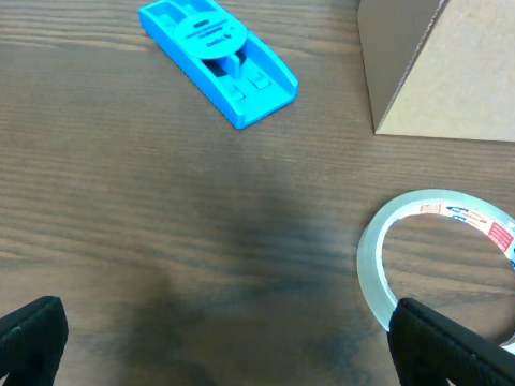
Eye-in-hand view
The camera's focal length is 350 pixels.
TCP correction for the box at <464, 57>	right: 4.7 inches, up: 2.3 inches
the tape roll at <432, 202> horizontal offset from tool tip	right: 4.7 inches
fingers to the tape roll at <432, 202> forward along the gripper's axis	4.1 inches
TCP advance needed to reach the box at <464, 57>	4.5 inches
